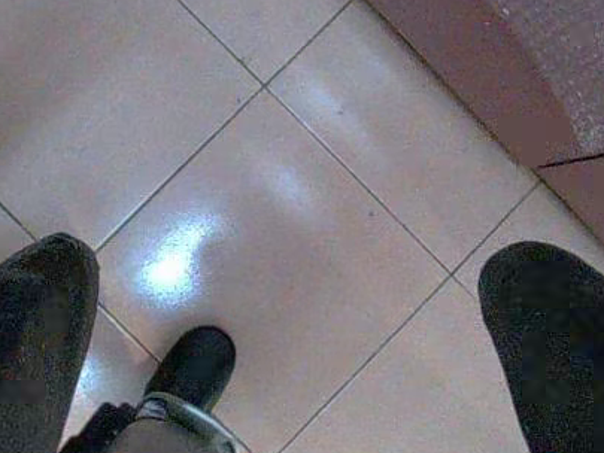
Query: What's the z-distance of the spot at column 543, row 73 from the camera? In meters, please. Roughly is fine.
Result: Around 0.47 m.
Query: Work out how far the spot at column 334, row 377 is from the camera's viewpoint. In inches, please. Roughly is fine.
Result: Maybe 26 in.
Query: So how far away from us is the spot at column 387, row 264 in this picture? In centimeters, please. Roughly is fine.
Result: Approximately 68 cm.
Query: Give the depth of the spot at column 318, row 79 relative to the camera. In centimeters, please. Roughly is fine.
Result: That's 67 cm.
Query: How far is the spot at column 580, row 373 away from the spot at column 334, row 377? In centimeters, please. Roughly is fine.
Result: It comes to 61 cm.
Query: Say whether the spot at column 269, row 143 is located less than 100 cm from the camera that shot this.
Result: Yes.
